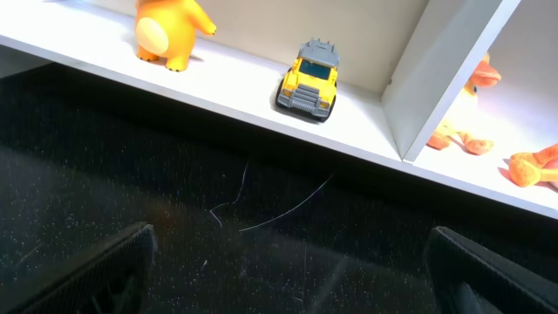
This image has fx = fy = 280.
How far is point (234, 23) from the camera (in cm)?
43.7
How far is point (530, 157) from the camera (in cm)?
33.7
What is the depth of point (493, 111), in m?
0.395
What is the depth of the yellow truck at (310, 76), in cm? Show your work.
Actual size ≈ 5.2 cm
Endpoints: (290, 69), (336, 85)
Size in the image = √((336 − 290)² + (85 − 69)²) = 49 px
Distance = focal length × actual size ÷ size in the image = 280 × 5.2 ÷ 49 = 29.7 cm
